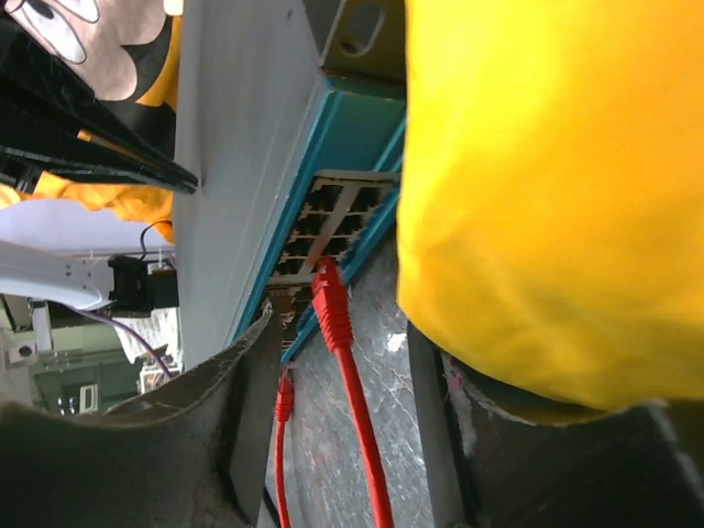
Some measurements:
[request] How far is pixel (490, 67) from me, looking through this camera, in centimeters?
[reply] 6.3 centimeters.
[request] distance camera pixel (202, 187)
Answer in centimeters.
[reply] 28.2 centimeters.
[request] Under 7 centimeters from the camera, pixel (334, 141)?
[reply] No.
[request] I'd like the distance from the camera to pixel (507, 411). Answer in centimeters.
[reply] 6.7 centimeters.
